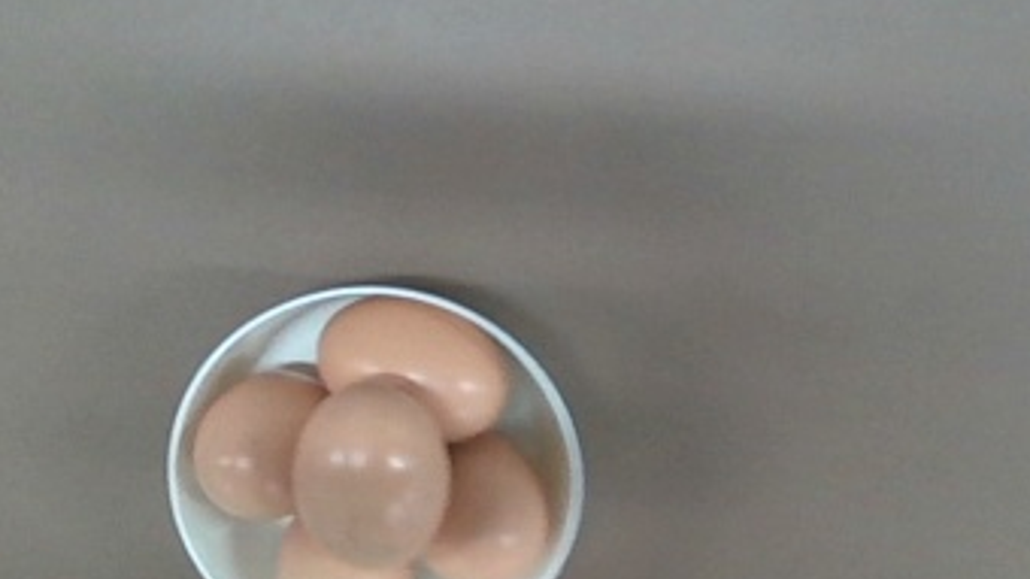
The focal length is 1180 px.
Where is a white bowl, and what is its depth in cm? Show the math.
Pixel: (237, 553)
Opposite edges: (168, 475), (583, 475)
Apparent size = 583 − 168 = 415 px
Physical size ≈ 12.1 cm
Distance from the camera = focal length × physical size / apparent size = 1180 × 12.1 / 415 = 34.4 cm
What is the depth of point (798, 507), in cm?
38.5
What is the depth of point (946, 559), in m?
0.391
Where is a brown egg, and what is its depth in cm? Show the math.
Pixel: (419, 344)
Opposite edges: (328, 324), (504, 399)
Apparent size = √((504 − 328)² + (399 − 324)²) = 191 px
Physical size ≈ 5.4 cm
Distance from the camera = focal length × physical size / apparent size = 1180 × 5.4 / 191 = 33.4 cm
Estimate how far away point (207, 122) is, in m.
0.349
